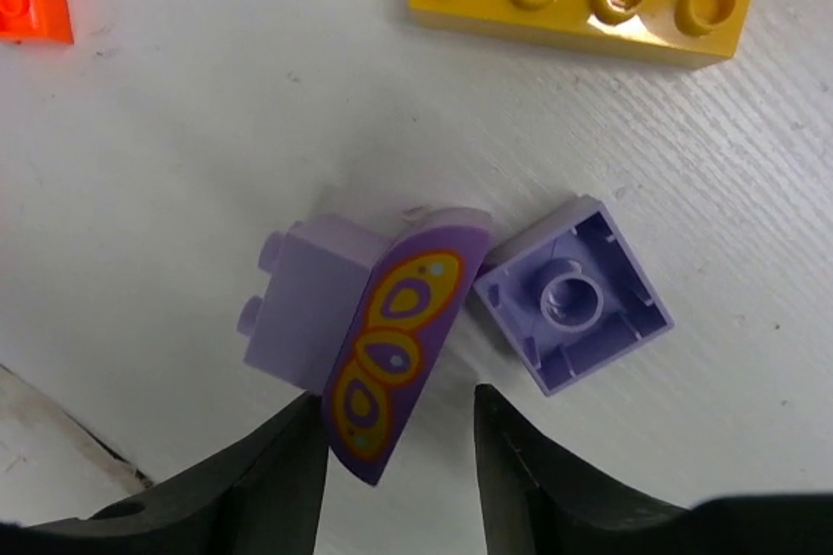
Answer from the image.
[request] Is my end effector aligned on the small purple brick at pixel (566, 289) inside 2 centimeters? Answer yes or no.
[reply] no
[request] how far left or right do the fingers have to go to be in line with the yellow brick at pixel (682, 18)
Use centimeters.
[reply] right 5.4 centimeters
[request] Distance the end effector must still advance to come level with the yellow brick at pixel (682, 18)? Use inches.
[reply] around 1.2 inches
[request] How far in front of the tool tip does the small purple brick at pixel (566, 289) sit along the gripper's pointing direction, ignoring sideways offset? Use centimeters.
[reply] around 0.6 centimeters
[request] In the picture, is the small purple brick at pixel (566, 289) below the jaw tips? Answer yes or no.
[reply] no
